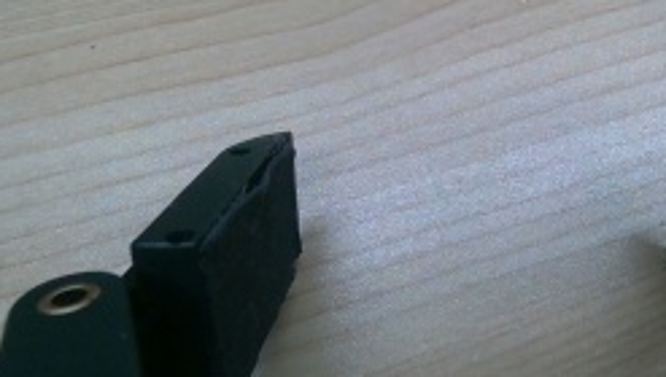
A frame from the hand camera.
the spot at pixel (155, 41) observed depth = 13.7 centimeters
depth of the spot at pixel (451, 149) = 11.6 centimeters
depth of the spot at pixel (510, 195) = 11.0 centimeters
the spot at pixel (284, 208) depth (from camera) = 9.1 centimeters
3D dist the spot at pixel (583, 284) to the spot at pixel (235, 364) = 6.2 centimeters
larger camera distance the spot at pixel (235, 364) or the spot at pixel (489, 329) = the spot at pixel (489, 329)
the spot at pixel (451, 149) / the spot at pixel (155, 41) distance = 7.2 centimeters
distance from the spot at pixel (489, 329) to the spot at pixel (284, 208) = 4.1 centimeters
